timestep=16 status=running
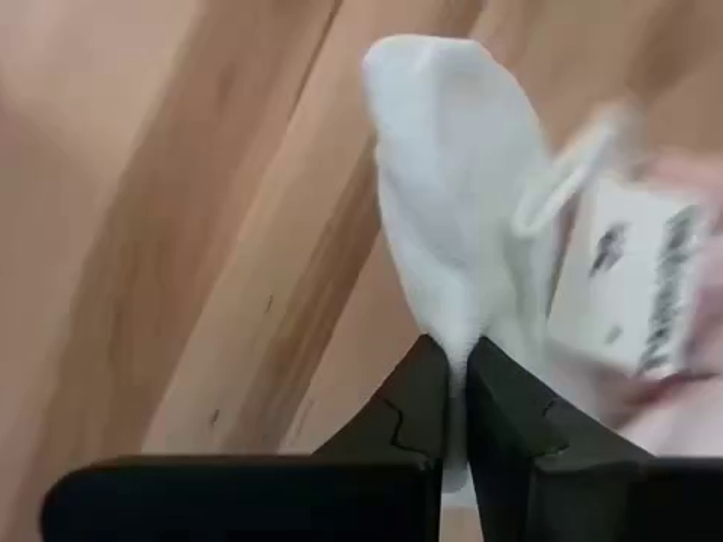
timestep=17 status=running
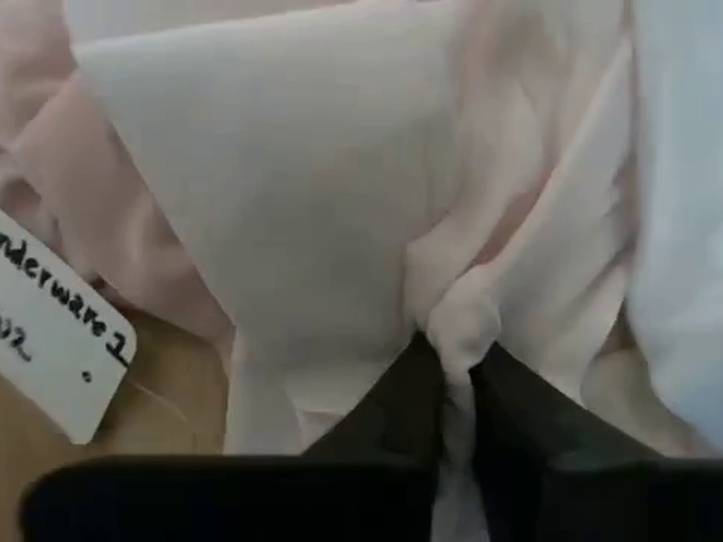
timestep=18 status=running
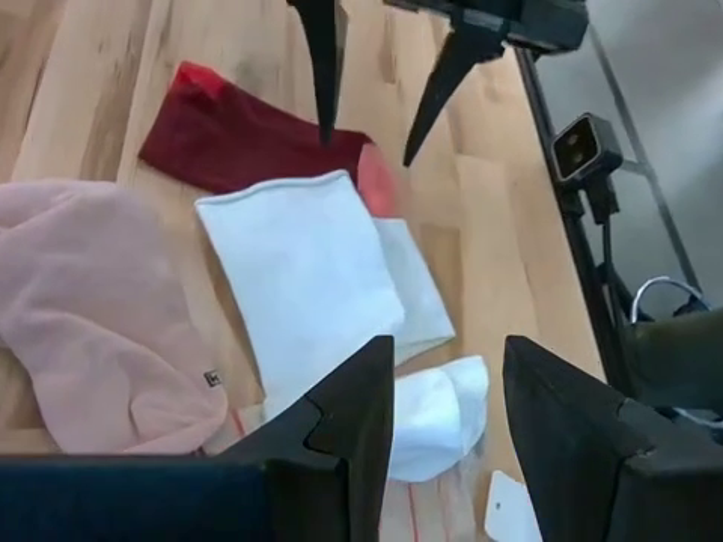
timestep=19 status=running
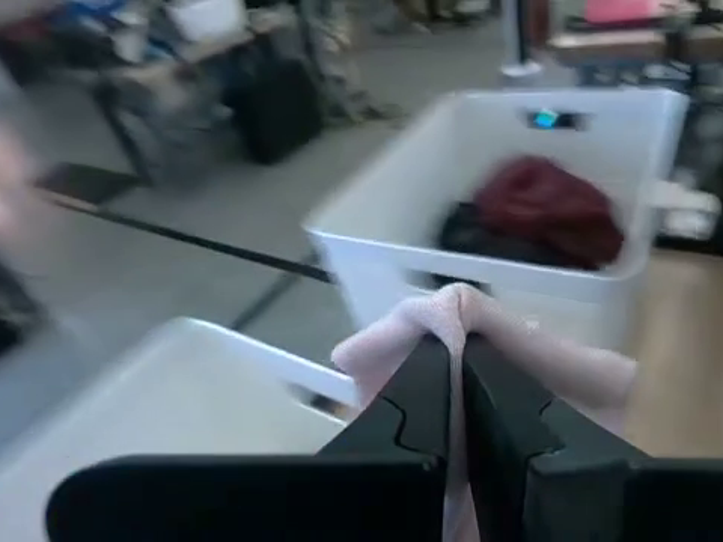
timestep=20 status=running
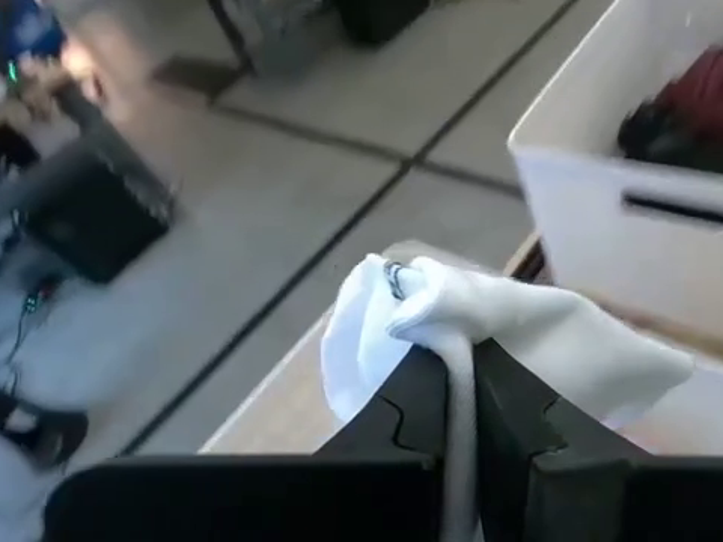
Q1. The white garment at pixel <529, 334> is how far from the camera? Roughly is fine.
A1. Looks like 11 cm.

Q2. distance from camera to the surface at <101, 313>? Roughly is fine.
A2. 246 cm or so.

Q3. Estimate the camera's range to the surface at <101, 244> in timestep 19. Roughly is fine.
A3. It's about 315 cm away.

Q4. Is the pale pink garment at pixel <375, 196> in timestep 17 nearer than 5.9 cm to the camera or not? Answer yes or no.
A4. no

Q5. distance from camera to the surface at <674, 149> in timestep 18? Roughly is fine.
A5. It's about 226 cm away.

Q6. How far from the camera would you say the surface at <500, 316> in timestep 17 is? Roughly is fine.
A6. I'd estimate 10 cm.

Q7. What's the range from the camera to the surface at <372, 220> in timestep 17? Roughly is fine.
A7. Roughly 10 cm.

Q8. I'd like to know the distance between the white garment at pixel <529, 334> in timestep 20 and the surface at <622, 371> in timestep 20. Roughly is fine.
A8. My estimate is 3 cm.

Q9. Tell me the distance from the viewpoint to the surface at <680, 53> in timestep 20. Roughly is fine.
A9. Approximately 57 cm.

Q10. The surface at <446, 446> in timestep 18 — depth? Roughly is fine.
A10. The camera is 21 cm from the surface at <446, 446> in timestep 18.

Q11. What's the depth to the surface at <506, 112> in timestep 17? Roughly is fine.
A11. Looks like 10 cm.

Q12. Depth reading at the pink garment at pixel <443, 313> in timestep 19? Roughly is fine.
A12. I'd say 10 cm.

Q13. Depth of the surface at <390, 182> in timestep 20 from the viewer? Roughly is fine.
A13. Its depth is about 228 cm.

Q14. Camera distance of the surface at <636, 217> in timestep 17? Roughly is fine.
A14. Approximately 10 cm.

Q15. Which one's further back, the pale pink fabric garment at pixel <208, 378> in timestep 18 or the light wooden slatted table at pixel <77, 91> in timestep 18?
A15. The more distant is the light wooden slatted table.

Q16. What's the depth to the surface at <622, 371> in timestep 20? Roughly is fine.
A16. The camera is 11 cm from the surface at <622, 371> in timestep 20.

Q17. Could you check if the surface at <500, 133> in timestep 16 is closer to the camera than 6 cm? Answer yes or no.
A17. no

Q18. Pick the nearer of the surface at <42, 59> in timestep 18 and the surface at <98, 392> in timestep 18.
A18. Looks like the surface at <98, 392> in timestep 18.

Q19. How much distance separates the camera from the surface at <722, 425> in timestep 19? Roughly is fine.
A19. 43 cm.

